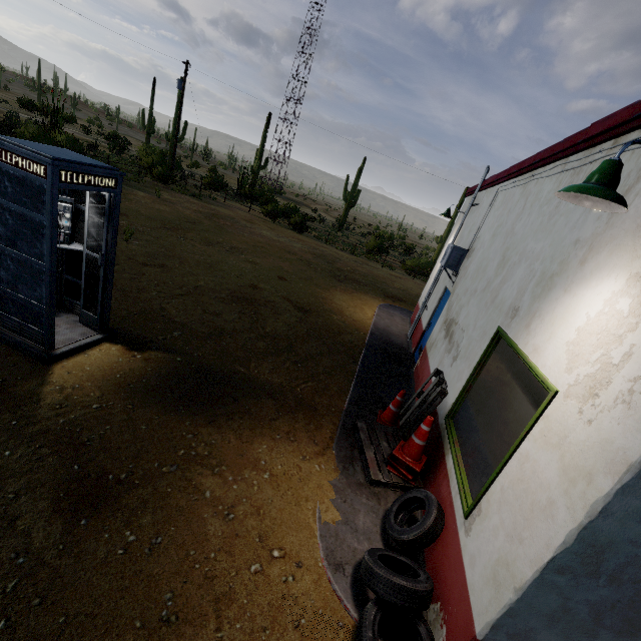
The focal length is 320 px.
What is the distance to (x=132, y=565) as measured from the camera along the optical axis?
2.77m

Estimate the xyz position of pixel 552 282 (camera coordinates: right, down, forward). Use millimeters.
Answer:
(2447, -396, 3383)

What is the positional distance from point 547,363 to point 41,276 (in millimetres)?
5891

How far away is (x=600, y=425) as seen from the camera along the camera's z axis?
2.09 metres

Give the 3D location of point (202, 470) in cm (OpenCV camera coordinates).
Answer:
(-139, 177, 379)

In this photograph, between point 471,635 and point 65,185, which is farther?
point 65,185

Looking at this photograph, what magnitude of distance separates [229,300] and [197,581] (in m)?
6.61

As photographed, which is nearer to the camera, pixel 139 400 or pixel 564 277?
pixel 564 277

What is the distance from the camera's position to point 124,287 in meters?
7.30

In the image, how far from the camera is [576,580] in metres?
2.06

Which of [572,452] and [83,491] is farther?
[83,491]

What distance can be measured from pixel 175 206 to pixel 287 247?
6985 millimetres

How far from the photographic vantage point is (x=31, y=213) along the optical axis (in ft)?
12.8

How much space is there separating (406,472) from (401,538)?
3.51 ft

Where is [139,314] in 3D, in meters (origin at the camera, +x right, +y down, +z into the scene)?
(-3.64, -0.11, 6.46)

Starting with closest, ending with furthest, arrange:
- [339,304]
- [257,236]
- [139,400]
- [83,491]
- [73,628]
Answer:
[73,628]
[83,491]
[139,400]
[339,304]
[257,236]

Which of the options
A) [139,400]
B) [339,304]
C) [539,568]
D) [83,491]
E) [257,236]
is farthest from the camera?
[257,236]

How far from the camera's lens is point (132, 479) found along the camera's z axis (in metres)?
3.45

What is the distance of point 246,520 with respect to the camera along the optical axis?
3.45 meters

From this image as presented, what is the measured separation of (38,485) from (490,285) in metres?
6.26

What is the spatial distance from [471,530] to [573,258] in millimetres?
2811

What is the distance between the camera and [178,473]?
3.68m

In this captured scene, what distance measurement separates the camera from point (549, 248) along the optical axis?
3.75 m
